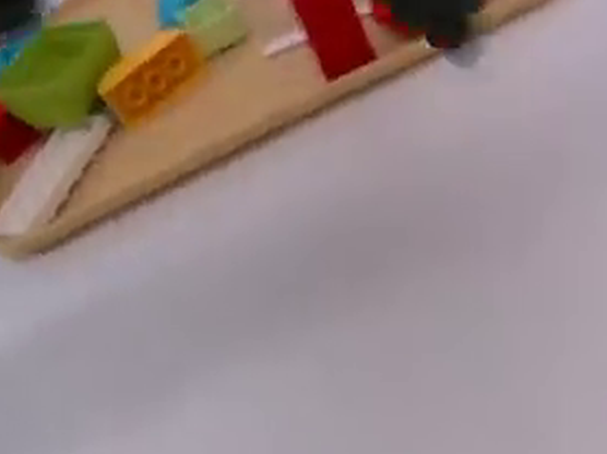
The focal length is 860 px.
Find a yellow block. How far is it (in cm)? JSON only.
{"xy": [136, 86], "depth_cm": 52.1}
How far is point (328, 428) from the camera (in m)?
0.354
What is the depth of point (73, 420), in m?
0.405
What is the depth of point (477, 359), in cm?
35.0
